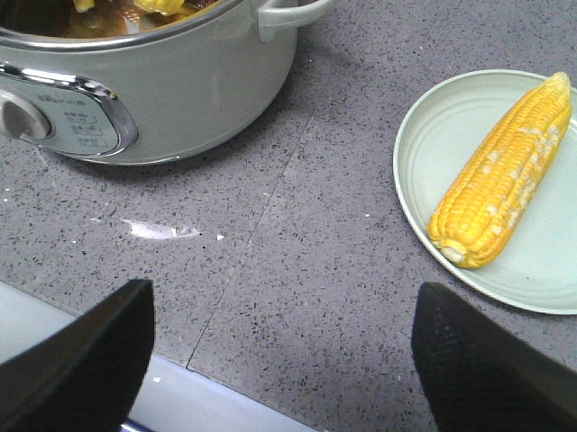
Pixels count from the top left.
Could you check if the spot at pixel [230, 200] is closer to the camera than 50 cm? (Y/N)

Y

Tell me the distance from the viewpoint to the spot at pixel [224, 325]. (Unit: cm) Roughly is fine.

I'd estimate 30 cm.

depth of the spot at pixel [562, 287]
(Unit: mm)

Maybe 303 mm.

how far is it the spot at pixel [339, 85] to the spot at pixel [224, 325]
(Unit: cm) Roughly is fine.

Roughly 22 cm in a straight line.

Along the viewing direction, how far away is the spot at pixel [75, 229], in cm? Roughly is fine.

About 33 cm.

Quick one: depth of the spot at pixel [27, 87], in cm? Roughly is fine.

Somewhere near 24 cm.

